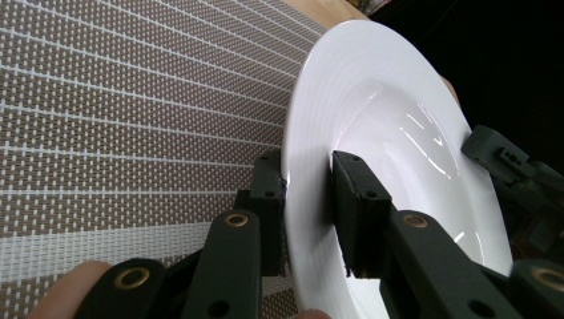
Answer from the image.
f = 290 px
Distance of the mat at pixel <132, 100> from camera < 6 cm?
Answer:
nope
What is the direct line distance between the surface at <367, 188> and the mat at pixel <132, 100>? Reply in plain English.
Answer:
The Euclidean distance from the surface at <367, 188> to the mat at pixel <132, 100> measures 9.1 cm.
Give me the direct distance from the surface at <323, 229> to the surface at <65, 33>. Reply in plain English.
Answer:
The Euclidean distance from the surface at <323, 229> to the surface at <65, 33> measures 11.0 cm.
